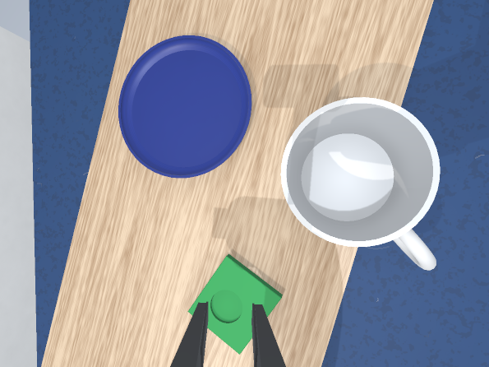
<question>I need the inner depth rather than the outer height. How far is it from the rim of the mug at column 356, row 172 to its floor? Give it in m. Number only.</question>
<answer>0.07</answer>
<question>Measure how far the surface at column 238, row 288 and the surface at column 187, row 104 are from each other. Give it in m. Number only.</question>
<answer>0.18</answer>
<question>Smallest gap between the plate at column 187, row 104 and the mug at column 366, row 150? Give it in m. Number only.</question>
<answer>0.05</answer>
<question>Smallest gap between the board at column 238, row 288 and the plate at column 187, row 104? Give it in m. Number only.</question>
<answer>0.08</answer>
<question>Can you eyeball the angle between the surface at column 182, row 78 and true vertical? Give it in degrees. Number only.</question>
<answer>90</answer>
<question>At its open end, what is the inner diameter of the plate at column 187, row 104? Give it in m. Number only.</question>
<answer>0.13</answer>
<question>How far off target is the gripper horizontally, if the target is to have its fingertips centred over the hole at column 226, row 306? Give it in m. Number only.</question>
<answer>0.06</answer>
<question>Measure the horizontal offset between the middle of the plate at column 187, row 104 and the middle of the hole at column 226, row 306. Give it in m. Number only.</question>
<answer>0.19</answer>
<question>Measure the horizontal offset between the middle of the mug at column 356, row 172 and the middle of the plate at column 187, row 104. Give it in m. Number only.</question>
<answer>0.16</answer>
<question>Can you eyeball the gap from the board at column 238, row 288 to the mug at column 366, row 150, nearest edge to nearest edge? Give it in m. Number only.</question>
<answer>0.07</answer>
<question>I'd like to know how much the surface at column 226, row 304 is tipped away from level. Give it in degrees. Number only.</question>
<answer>0</answer>
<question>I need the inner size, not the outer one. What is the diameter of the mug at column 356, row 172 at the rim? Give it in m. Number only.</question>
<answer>0.09</answer>
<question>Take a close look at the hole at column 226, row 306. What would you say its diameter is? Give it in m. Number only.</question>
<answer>0.03</answer>
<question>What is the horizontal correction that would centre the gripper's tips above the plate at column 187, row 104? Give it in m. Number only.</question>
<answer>0.16</answer>
